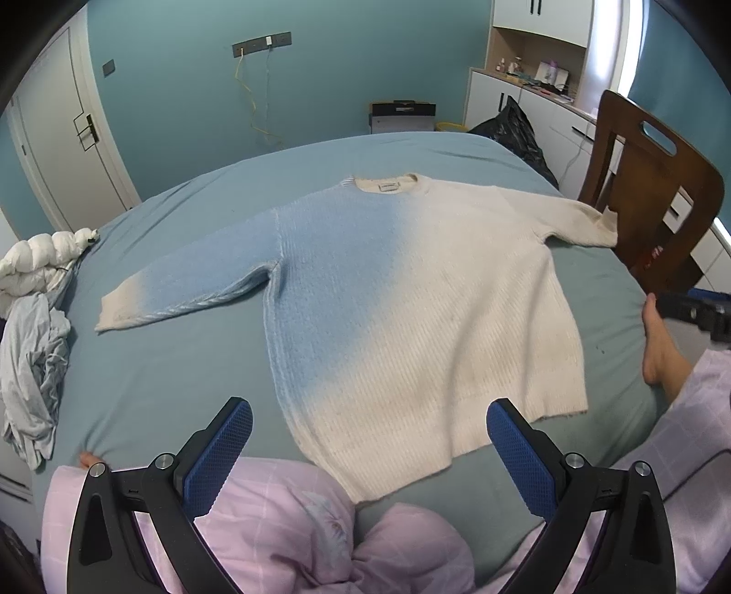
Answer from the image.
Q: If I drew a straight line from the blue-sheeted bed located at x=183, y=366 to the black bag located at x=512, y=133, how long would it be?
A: 1696mm.
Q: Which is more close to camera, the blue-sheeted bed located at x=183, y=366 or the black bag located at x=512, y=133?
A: The blue-sheeted bed.
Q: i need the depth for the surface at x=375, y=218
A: 601mm.
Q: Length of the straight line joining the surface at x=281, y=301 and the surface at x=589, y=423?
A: 583mm.
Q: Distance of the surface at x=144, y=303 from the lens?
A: 474mm.
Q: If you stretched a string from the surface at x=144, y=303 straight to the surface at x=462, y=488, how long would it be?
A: 688mm.
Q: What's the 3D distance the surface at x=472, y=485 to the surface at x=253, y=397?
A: 340mm.
